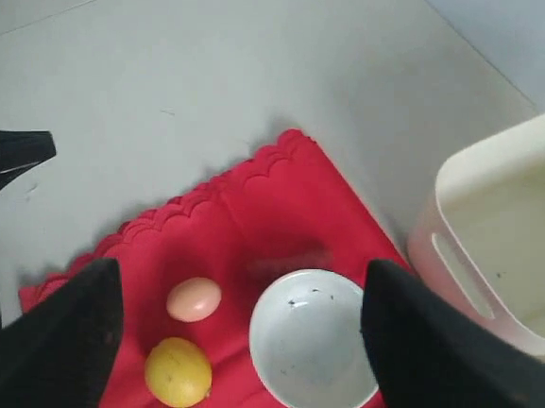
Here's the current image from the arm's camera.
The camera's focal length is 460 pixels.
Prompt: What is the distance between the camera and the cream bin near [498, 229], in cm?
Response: About 53.5 cm.

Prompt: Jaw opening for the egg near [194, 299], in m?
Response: Something like 0.055 m.

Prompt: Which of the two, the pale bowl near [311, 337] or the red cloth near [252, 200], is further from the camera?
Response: The red cloth.

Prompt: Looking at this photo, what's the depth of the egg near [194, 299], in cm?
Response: The egg near [194, 299] sits about 47.4 cm away.

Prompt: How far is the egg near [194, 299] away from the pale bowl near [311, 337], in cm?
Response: approx 12.7 cm

